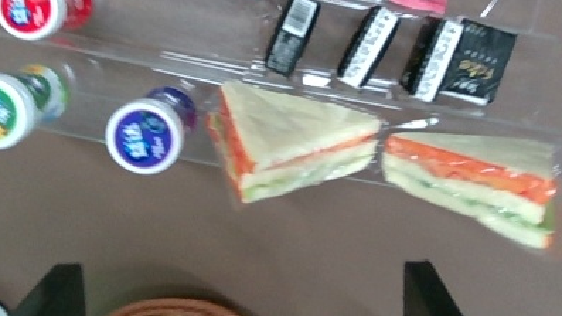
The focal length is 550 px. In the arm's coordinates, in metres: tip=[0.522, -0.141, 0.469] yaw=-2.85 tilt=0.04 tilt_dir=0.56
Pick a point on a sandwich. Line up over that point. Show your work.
Sandwich: at (282, 142)
Spot straight below the gripper: (290, 89)
Error right in the picture ≈ -0.003 m
Error up in the picture ≈ -0.025 m
Picture right, in the arm's axes = (cos(yaw), sin(yaw)) = (cos(-2.85), sin(-2.85)) = (-0.958, -0.287)
Picture up, in the arm's axes = (-sin(yaw), cos(yaw)) = (0.287, -0.958)
Move = error right × picture right + error up × picture up = -0.003 × (-0.958, -0.287) + (-0.025) × (0.287, -0.958) = (-0.004, 0.025) m
Goal = tip + move = (0.522, -0.141) + (-0.004, 0.025) = (0.518, -0.116) m
Distance to move = √((-0.004)² + 0.025²) = 0.025 m
Lined up before moving (within 0.02 m)? 0.025 ≥ 0.02, so no
